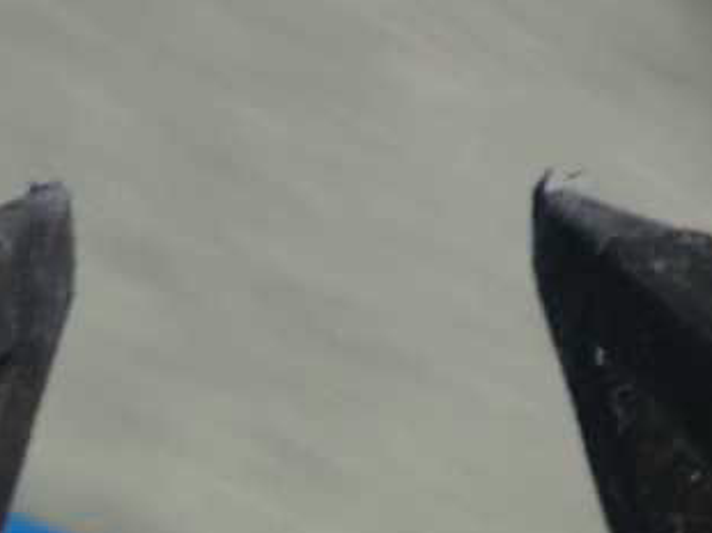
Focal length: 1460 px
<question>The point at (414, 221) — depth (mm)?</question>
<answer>352 mm</answer>
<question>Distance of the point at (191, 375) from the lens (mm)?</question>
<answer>323 mm</answer>
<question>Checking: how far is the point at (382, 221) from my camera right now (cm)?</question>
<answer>34.9 cm</answer>
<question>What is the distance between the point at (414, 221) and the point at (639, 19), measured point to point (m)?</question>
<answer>0.086 m</answer>
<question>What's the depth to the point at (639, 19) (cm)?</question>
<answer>38.2 cm</answer>
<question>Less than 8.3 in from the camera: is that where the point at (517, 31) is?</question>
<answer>no</answer>
